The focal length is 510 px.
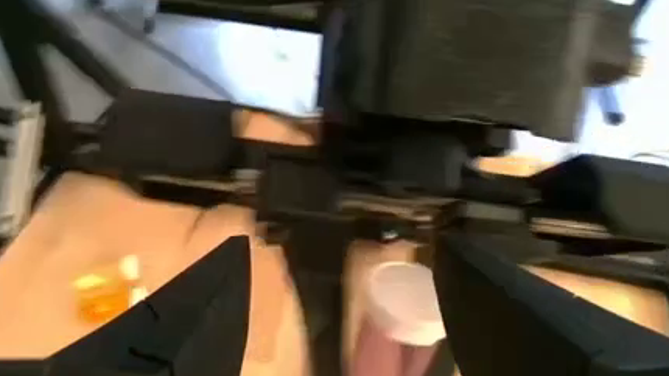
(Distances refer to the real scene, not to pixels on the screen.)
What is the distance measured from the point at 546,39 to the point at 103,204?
563 mm

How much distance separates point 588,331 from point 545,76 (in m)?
0.09

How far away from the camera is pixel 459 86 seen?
13.7 cm

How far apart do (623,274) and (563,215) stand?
1.624 ft

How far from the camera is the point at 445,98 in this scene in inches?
5.38

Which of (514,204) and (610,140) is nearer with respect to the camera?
(514,204)

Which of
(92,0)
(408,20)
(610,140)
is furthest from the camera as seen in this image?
(92,0)

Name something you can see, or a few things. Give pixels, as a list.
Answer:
- pink bottle [391,339]

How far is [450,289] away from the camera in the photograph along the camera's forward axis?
0.10 m

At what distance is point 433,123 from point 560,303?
0.08m

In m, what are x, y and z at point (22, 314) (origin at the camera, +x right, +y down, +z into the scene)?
(-0.310, 0.126, 0.484)

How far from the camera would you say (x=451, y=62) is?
13.6cm

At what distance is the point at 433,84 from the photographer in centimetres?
13.6

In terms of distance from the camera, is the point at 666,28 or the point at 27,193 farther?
the point at 666,28

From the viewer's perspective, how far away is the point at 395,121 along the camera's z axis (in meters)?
0.15

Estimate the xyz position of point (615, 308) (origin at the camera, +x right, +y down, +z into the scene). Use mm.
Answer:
(302, 130, 567)

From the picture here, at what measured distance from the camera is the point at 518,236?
0.545 ft

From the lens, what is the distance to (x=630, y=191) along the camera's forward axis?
0.531ft
